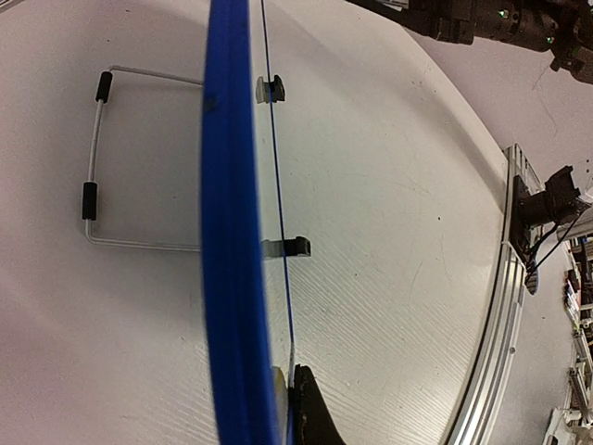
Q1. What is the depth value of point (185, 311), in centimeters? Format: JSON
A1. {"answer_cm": 21.1}

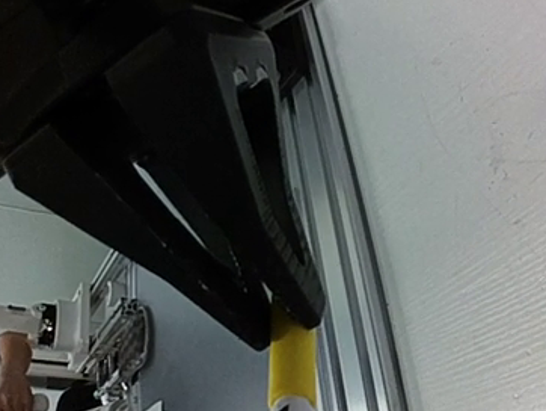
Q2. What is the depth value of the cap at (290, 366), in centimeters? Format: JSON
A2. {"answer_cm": 11.7}

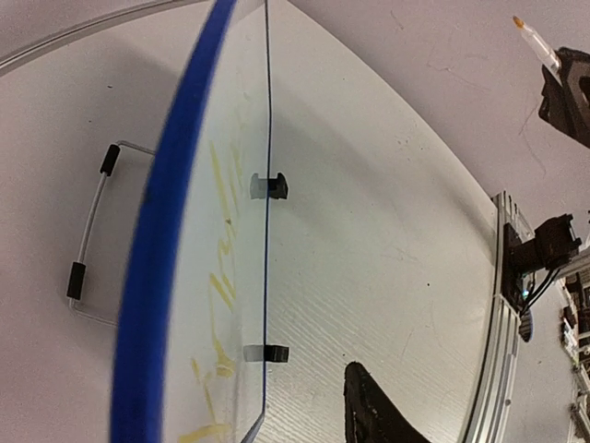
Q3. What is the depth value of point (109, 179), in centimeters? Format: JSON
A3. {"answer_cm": 24.0}

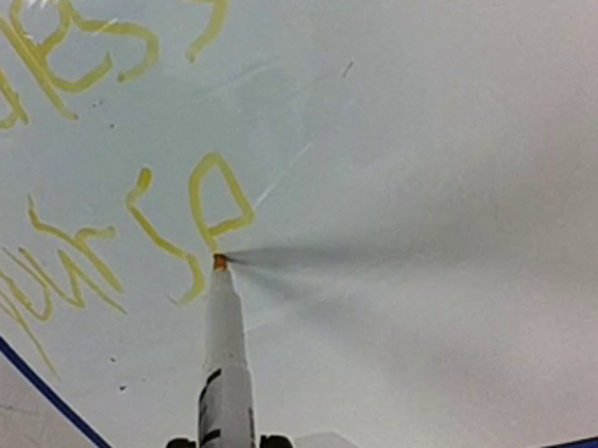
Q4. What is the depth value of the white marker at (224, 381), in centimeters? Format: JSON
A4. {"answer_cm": 11.1}

